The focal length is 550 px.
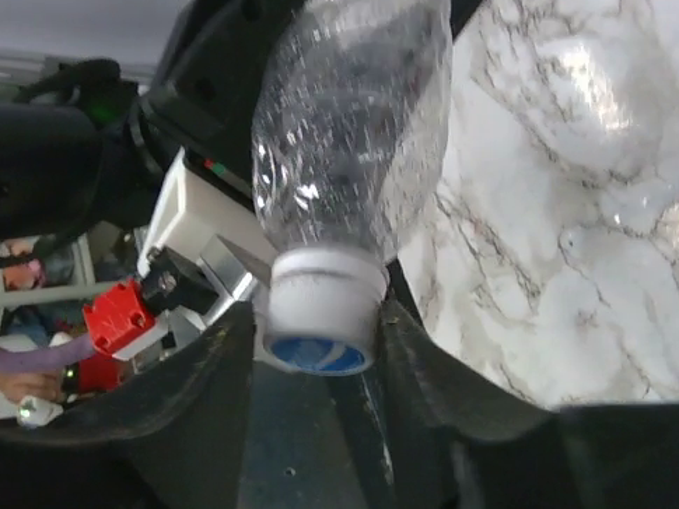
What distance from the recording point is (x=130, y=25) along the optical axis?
2.558 feet

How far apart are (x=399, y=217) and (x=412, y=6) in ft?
0.229

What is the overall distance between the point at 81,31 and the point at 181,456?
835 mm

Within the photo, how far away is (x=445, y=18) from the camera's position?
17.9cm

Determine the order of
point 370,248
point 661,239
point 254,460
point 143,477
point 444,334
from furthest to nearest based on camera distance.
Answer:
point 254,460 → point 444,334 → point 661,239 → point 370,248 → point 143,477

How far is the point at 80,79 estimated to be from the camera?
253 mm

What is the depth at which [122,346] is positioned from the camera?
169mm

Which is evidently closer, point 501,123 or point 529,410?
point 529,410

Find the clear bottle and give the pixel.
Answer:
(350, 111)

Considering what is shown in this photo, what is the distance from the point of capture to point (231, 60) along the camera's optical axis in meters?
0.176

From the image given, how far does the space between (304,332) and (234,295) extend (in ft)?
0.153

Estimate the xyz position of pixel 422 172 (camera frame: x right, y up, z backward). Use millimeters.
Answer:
(24, 24, -160)

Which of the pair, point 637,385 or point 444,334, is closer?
point 637,385

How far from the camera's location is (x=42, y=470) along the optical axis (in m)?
0.046

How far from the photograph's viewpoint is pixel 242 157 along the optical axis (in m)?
0.191

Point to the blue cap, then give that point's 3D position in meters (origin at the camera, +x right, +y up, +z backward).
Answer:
(319, 351), at (-0.005, -0.024, -0.139)

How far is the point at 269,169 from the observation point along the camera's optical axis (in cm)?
16.1

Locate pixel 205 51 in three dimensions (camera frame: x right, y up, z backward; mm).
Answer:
(-43, 65, -173)

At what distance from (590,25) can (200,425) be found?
1.171 ft
